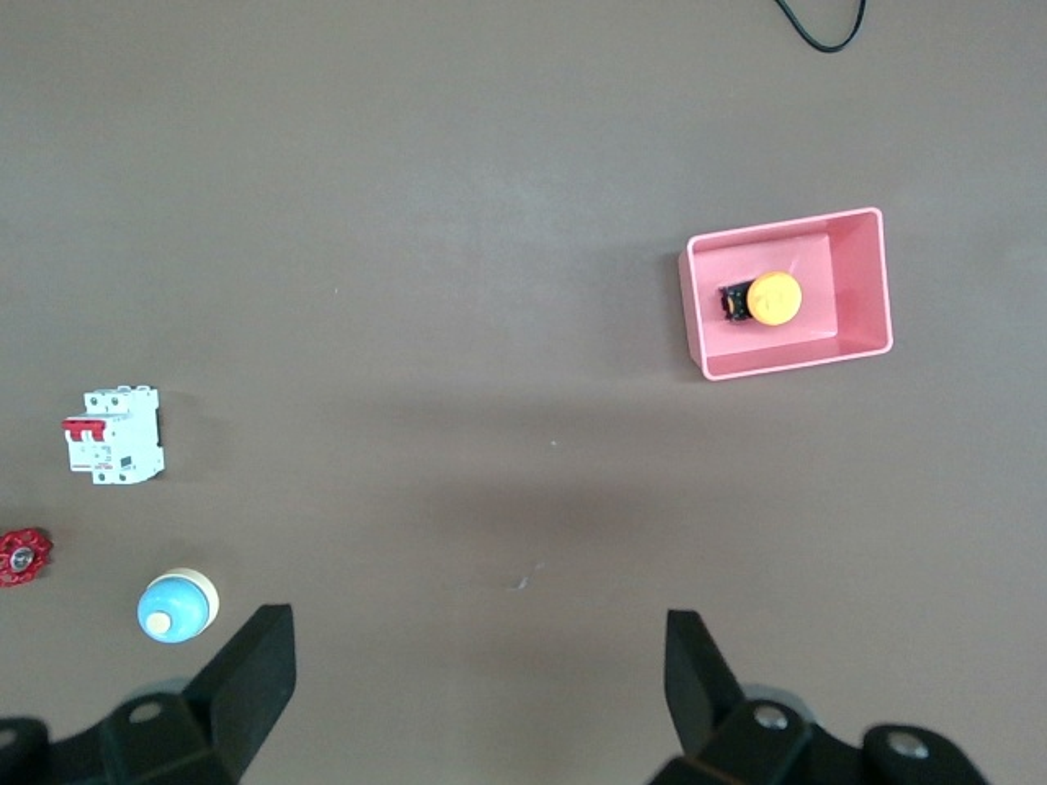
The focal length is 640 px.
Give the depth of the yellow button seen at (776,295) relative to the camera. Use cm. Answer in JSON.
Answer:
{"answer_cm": 46.1}
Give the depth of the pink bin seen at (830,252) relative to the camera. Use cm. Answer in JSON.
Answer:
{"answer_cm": 53.3}
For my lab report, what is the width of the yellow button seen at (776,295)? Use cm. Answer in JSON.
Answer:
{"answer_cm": 3.9}
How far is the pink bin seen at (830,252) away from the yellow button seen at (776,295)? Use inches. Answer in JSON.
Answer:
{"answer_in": 4.5}
